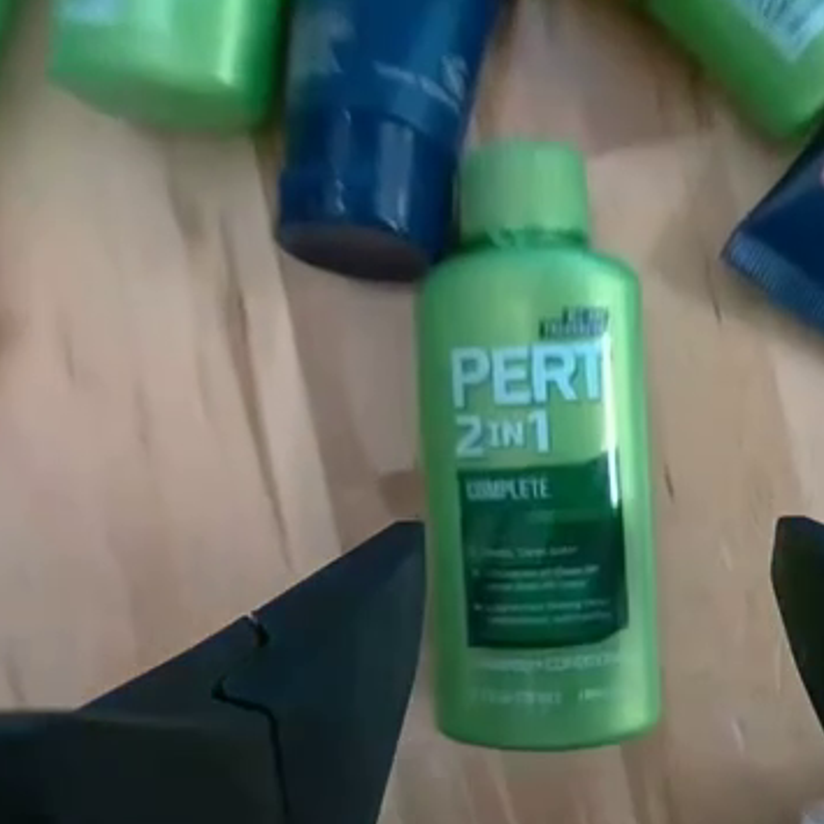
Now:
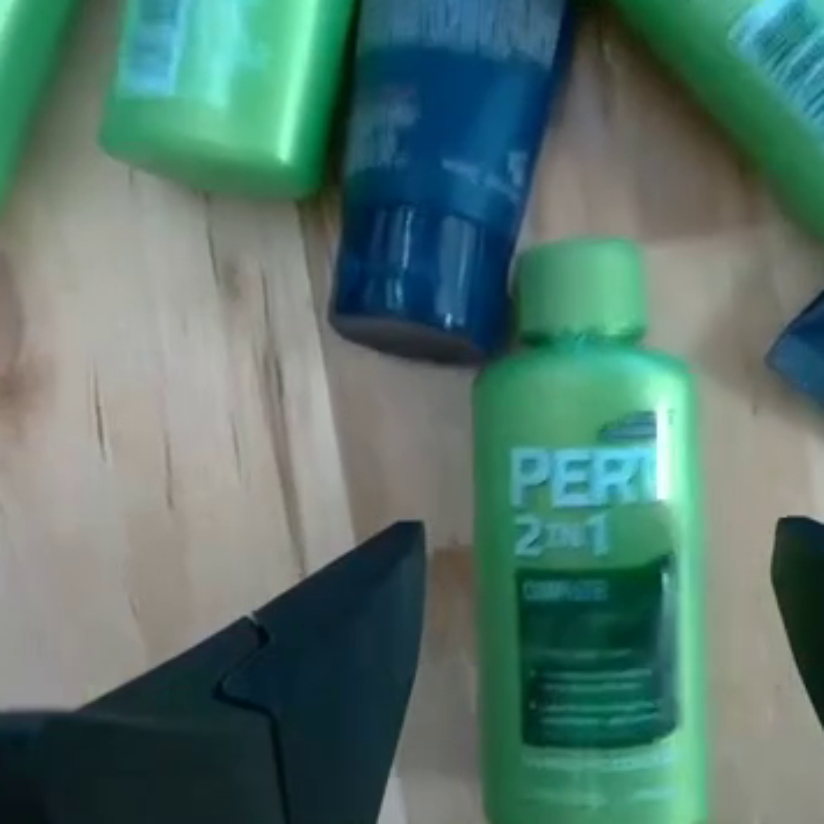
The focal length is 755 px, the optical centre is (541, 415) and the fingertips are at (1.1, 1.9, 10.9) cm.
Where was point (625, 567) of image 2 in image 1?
[567, 463]
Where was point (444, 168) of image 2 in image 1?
[380, 74]
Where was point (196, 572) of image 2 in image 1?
[172, 512]
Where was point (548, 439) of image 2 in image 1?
[488, 339]
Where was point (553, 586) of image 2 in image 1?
[495, 485]
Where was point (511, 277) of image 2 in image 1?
[455, 188]
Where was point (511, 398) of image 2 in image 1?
[451, 300]
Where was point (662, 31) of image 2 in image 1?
out of view
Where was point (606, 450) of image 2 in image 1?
[546, 347]
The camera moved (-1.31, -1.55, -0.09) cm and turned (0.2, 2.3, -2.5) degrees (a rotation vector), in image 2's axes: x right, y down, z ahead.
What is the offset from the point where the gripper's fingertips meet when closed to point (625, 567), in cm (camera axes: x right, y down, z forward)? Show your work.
Match in image 1: (567, 463)
Lens distortion: small
Without the rotation = (567, 463) rotated by (-0.2, -2.3, 2.5) degrees = (535, 466)
Shift in y = 466 − 567 = -101 px
Pixels from centre = 466 − 415 = 51 px
Depth = (focal length × move down − pixels from centre × move ahead) ÷ shift = (755 × (-1.55) − 51 × (-0.09)) ÷ (-101) = (-1170.25 − (-4.59)) ÷ (-101) = -1165.66 ÷ (-101) = 11.5 cm
Right of the camera = (x − centre x) × depth ÷ focal length = (625 − 541) × 11.5 ÷ 755 = 1.3 cm
Down from the camera = (y − centre y) × depth ÷ focal length = (567 − 415) × 11.5 ÷ 755 = 2.3 cm
From the fingertips = (right, down, depth) − fingertips = (1.3, 2.3, 11.5) − (1.1, 1.9, 10.9) = (0.2, 0.4, 0.6) cm
Would the fingertips close on that exact spot? yes
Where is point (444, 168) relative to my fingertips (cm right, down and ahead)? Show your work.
Match in image 1: (380, 74)
Lens distortion: small
Without the rotation = (380, 74) rotated by (-0.2, -2.3, 2.5) degrees = (363, 67)
Shift in y = 67 − 168 = -101 px
Pixels from centre = 67 − 415 = -348 px
Depth = (focal length × move down − pixels from centre × move ahead) ÷ shift = (755 × (-1.55) − (-348) × (-0.09)) ÷ (-101) = (-1170.25 − 31.32) ÷ (-101) = -1201.57 ÷ (-101) = 11.9 cm
Right of the camera = (x − centre x) × depth ÷ focal length = (444 − 541) × 11.9 ÷ 755 = -1.5 cm
Down from the camera = (y − centre y) × depth ÷ focal length = (168 − 415) × 11.9 ÷ 755 = -3.9 cm
From the fingertips = (right, down, depth) − fingertips = (-1.5, -3.9, 11.9) − (1.1, 1.9, 10.9) = (-2.6, -5.8, 1.0) cm
Would the fingertips close on that exact spot? no
